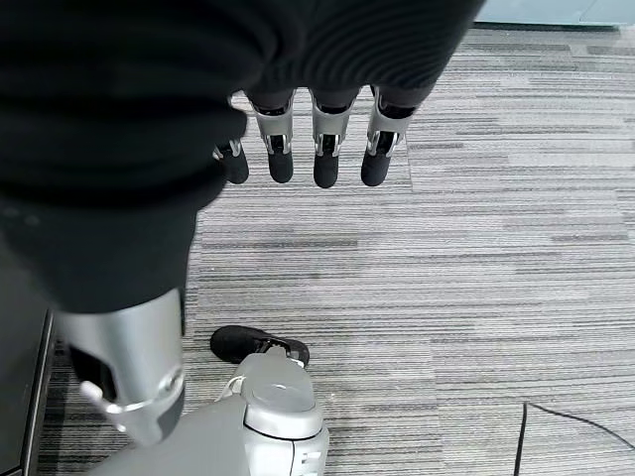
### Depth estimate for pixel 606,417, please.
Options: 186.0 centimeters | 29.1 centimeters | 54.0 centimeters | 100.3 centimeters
54.0 centimeters

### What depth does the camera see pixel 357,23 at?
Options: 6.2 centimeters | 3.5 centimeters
6.2 centimeters

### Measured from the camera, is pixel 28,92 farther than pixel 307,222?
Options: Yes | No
No

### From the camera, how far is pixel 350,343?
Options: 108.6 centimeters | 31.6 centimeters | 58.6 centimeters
58.6 centimeters

